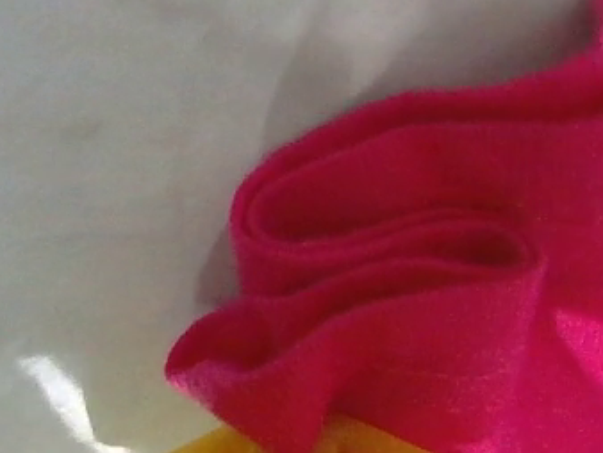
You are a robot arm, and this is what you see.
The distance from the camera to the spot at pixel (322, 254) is 3.1in.
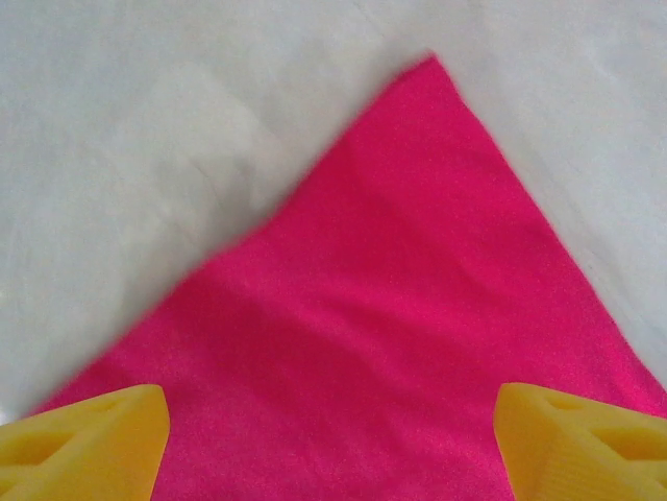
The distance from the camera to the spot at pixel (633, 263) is 8.2in.
